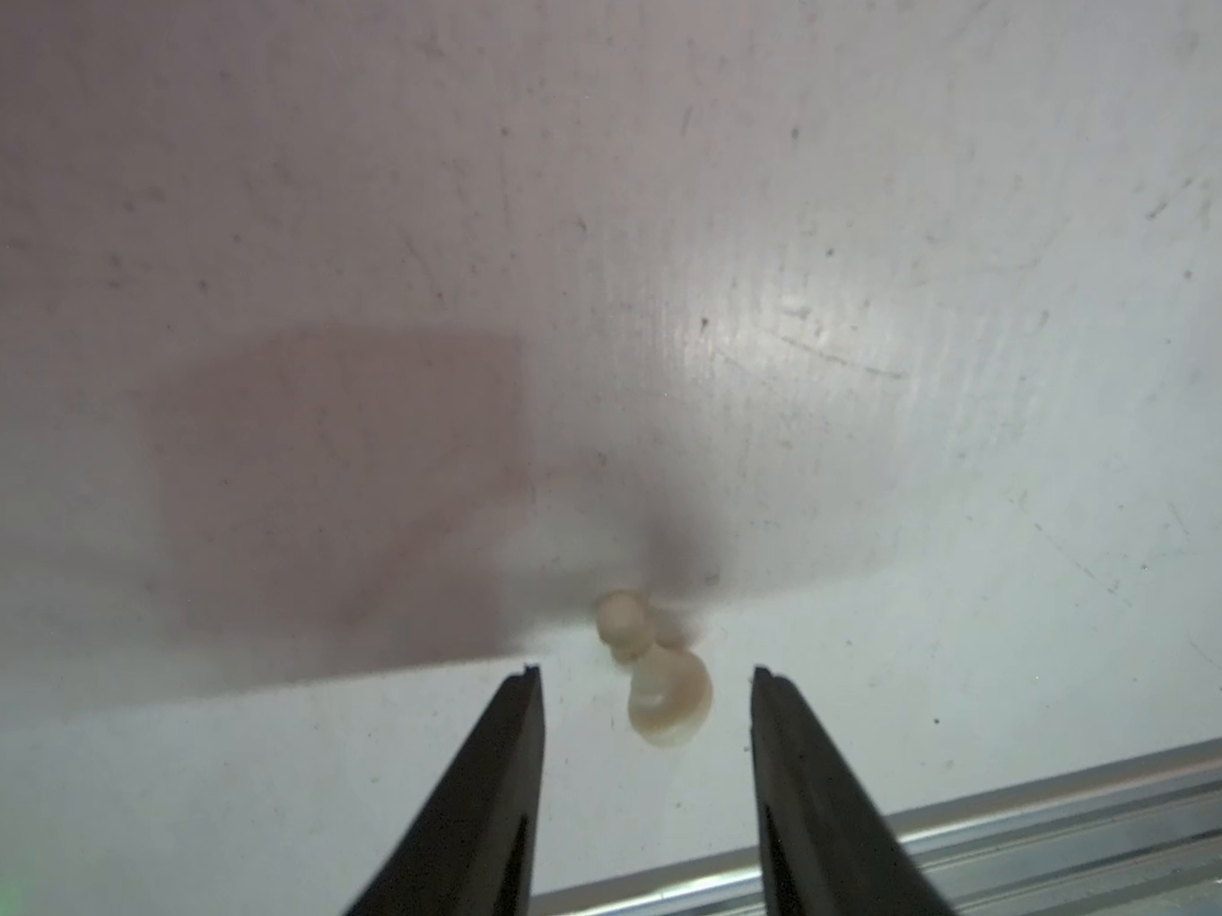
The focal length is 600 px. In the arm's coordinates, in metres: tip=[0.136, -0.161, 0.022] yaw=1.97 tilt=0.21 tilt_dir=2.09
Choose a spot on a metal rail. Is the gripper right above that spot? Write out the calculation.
Metal rail: pixel (1177, 763)
Going straight down, the gripper lands at: (629, 651)
Offset right in the picture ~ 0.164 m
Offset up in the picture ~ -0.088 m
Picture right, in the arm's axes = (cos(yaw), sin(yaw)) = (cos(1.97), sin(1.97)) = (-0.389, 0.921)
Picture up, in the arm's axes = (-sin(yaw), cos(yaw)) = (-0.921, -0.389)
Move = offset right * picture right + offset up * picture up = 0.164 * (-0.389, 0.921) + (-0.088) * (-0.921, -0.389) = (0.017, 0.185) m
New position = tip + move = (0.136, -0.161) + (0.017, 0.185) = (0.153, 0.024) m
Length of the move = sqrt(0.017**2 + 0.185**2) = 0.186 m
Lined up (within 0.02 m)? 0.186 >= 0.02, so no
